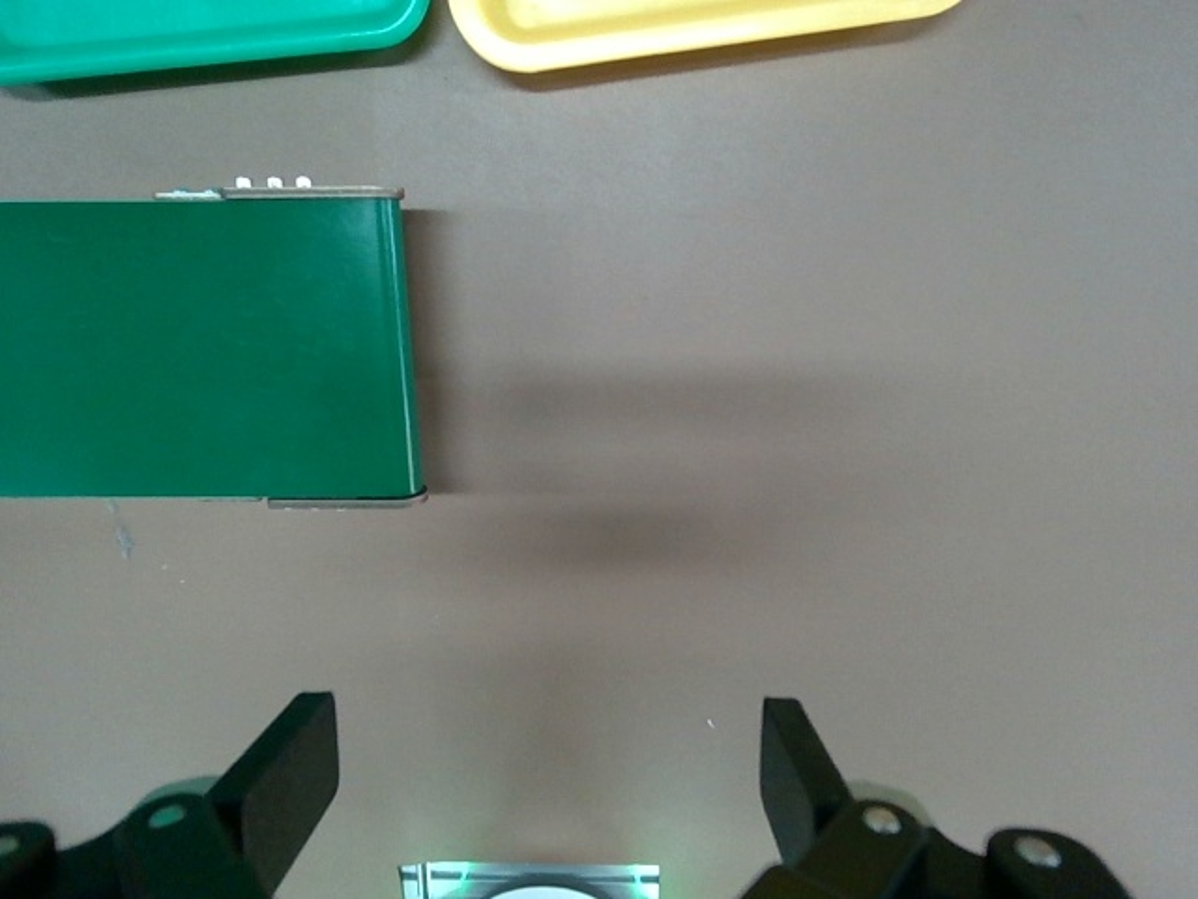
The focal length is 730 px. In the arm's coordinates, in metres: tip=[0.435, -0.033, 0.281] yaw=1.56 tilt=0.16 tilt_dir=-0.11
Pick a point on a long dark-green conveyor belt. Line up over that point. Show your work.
Long dark-green conveyor belt: at (208, 345)
Going straight down, the gripper lands at: (587, 421)
Gap right in the image ≈ -0.186 m
Gap up in the image ≈ 0.058 m
Image right, in the arm's axes = (cos(yaw), sin(yaw)) = (cos(1.56), sin(1.56)) = (0.011, 1.000)
Image up, in the arm's axes = (-sin(yaw), cos(yaw)) = (-1.000, 0.011)
Move = gap right * image right + gap up * image up = -0.186 * (0.011, 1.000) + 0.058 * (-1.000, 0.011) = (-0.060, -0.185) m
Goal = tip + move = (0.435, -0.033) + (-0.060, -0.185) = (0.375, -0.218) m
Distance to move = sqrt((-0.060)^2 + (-0.185)^2) = 0.194 m
Lined up already (within 0.02 m)? 0.194 >= 0.02, so no
